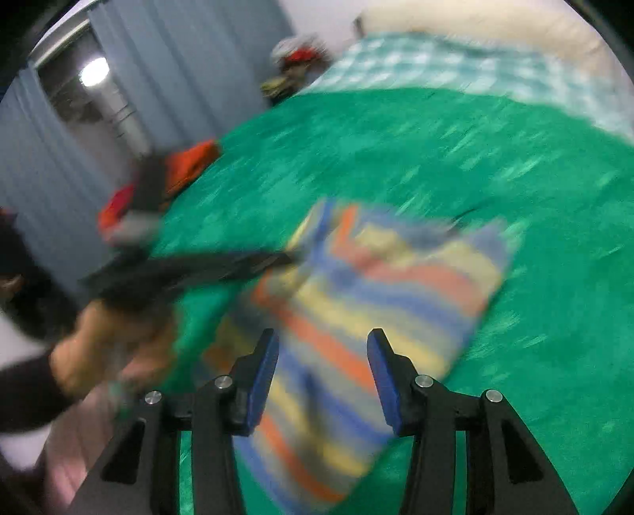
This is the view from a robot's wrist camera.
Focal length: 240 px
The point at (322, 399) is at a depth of 0.151 metres.
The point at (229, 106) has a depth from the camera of 1.479 metres.
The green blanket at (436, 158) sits 0.300 metres from the camera.
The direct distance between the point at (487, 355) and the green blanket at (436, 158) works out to 0.286 metres.
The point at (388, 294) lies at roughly 0.184 metres from the camera.
